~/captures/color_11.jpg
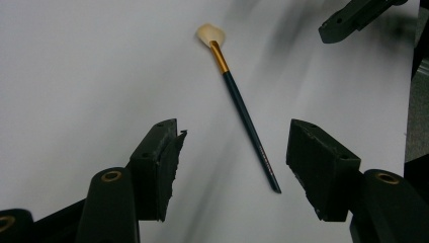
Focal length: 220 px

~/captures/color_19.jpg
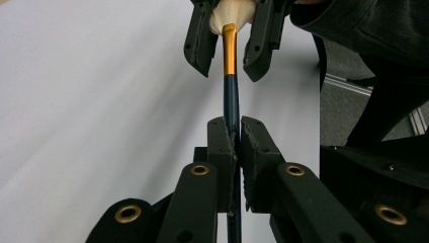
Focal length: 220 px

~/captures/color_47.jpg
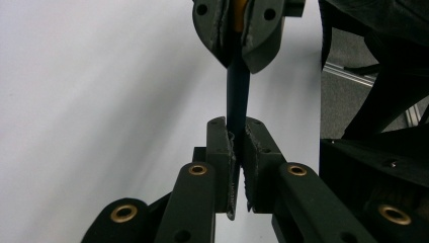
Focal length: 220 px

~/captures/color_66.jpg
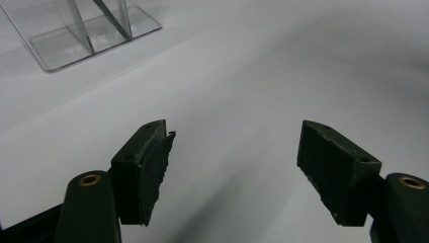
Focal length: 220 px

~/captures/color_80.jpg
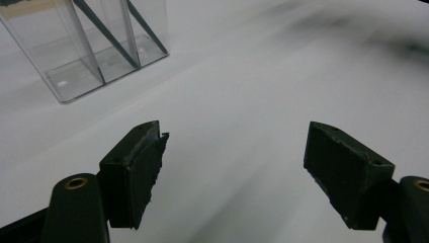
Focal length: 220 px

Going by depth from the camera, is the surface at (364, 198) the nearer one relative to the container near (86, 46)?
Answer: Yes
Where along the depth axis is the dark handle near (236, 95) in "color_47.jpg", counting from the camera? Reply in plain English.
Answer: It's roughly 9.6 centimeters from the lens.
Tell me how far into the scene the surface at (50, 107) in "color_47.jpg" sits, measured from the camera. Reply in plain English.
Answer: That's 20.6 centimeters.
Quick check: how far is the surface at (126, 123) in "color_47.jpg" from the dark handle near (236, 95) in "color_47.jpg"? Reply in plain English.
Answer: I get 14.7 centimeters.
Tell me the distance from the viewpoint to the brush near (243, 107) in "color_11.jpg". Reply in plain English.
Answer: I'd estimate 18.7 centimeters.
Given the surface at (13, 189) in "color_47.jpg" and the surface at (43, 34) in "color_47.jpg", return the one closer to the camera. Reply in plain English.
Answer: The surface at (13, 189) in "color_47.jpg".
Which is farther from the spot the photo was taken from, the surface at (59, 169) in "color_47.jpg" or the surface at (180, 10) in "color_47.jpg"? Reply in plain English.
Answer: the surface at (180, 10) in "color_47.jpg"
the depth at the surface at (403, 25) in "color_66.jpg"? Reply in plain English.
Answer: Close to 34.4 centimeters.
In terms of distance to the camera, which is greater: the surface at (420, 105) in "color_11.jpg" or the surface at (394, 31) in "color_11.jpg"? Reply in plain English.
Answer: It's the surface at (420, 105) in "color_11.jpg".
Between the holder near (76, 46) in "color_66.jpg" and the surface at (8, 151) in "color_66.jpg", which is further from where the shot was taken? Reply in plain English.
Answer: That would be the holder near (76, 46) in "color_66.jpg".
